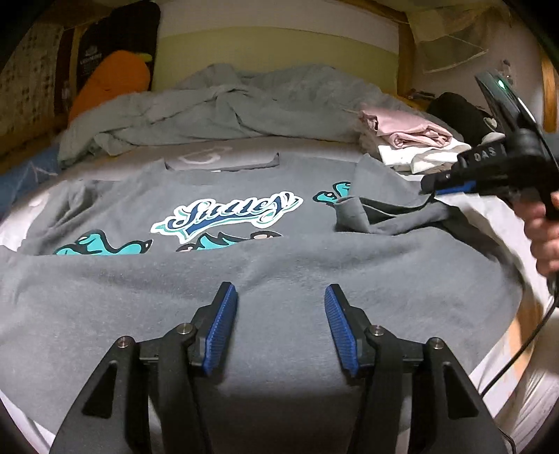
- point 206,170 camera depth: 29.9 cm
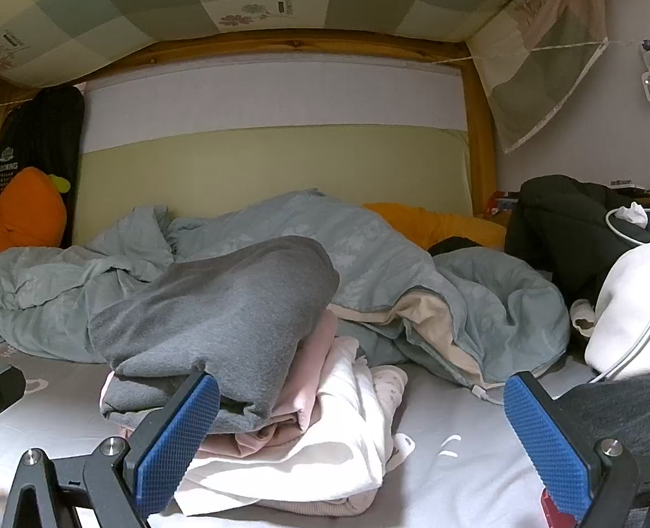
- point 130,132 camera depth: 98.4 cm
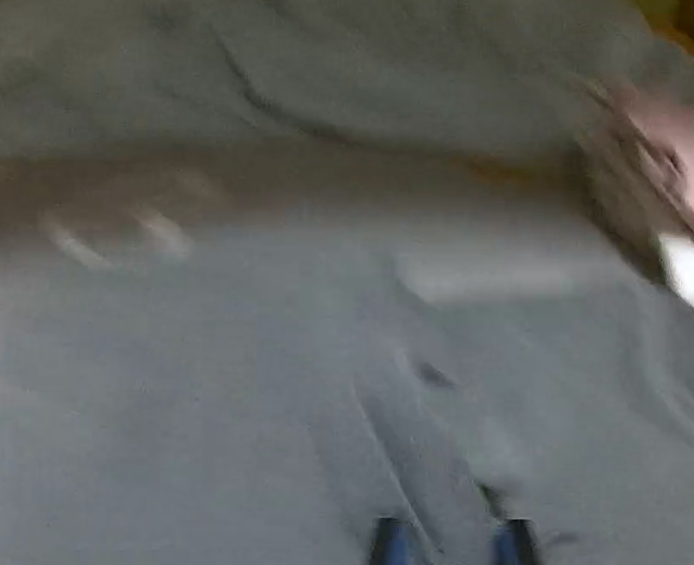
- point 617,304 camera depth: 25.2 cm
